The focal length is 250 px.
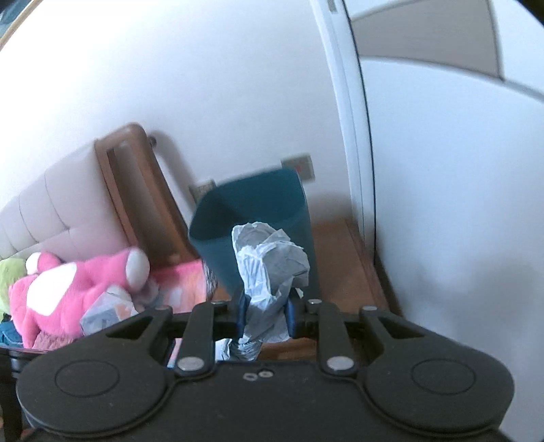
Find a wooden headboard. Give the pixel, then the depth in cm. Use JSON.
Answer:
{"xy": [136, 190], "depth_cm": 65.4}

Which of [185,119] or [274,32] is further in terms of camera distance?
[185,119]

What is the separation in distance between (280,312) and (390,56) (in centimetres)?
43.0

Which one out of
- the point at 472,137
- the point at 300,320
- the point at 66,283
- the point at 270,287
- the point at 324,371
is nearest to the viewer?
the point at 324,371

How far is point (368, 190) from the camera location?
691mm

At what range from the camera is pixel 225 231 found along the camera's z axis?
1.932 ft

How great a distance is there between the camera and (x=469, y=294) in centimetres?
26.5

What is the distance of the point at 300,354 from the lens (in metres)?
0.57

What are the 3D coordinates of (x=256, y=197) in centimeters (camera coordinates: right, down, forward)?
(-2.9, -7.8, 58.6)

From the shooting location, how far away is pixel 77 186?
1.939 ft

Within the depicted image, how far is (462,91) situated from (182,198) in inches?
28.93

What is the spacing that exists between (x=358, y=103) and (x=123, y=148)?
2.026ft

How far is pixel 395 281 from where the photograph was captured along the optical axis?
0.62 m

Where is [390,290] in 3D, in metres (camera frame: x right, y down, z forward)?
(0.361, 0.175, 0.686)

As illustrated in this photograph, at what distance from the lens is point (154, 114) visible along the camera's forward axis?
22.78 inches

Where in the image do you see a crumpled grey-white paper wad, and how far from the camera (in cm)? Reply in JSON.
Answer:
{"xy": [272, 265], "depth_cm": 12.3}

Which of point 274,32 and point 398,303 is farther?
point 398,303

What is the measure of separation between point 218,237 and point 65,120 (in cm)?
62.3

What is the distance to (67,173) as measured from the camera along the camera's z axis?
57.0cm
